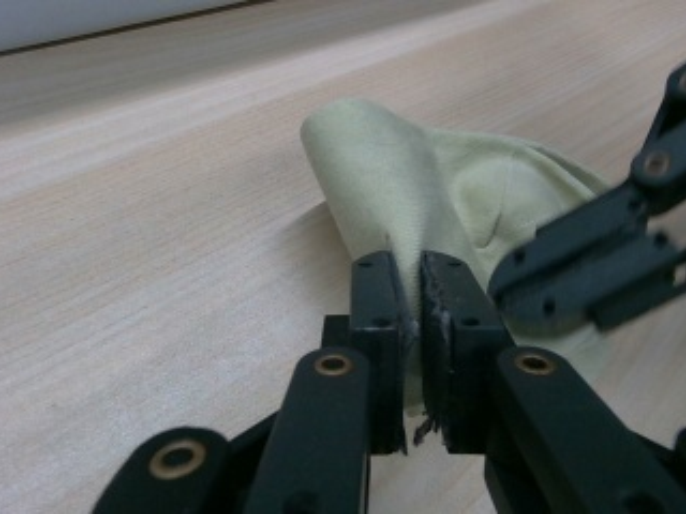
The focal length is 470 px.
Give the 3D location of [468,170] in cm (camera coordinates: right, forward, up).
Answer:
(4.0, 14.4, 2.7)

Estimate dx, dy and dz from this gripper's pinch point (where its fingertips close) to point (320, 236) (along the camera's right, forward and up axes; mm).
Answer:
(-23, 34, 14)

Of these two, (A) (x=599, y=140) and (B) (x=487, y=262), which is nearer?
(B) (x=487, y=262)

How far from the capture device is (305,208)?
15.1 cm

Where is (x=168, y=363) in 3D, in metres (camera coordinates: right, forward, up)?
(-0.044, 0.121, -0.027)

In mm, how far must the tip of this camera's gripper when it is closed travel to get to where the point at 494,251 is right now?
36

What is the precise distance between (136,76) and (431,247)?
12.7 centimetres

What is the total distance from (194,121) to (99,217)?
46 millimetres

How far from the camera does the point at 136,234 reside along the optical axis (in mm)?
137

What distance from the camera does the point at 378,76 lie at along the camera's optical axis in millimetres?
188

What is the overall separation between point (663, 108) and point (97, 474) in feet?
0.52

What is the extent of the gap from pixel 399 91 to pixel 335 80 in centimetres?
2.6

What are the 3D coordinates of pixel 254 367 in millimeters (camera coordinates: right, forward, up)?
(-23, 124, -29)

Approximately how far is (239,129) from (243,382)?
0.09 meters

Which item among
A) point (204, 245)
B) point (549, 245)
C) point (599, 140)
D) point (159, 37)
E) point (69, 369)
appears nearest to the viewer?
point (549, 245)

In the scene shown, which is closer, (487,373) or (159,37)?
(487,373)

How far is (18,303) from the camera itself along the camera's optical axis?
0.400ft

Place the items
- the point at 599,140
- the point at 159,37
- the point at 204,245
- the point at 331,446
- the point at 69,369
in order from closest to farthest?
the point at 331,446 → the point at 69,369 → the point at 204,245 → the point at 159,37 → the point at 599,140

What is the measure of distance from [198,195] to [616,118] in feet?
0.61

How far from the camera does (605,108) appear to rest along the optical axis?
20.8 centimetres

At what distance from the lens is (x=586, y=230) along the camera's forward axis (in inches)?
3.62

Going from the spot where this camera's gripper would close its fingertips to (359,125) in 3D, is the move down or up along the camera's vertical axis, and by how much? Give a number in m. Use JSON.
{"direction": "up", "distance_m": 0.037}

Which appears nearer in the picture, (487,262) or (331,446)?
(331,446)

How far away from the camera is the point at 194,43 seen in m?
0.18

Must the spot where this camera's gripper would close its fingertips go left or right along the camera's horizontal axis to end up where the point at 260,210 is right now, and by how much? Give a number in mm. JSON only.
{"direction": "left", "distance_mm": 42}

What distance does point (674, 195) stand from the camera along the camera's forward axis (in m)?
0.10

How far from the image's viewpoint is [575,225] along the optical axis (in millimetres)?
94
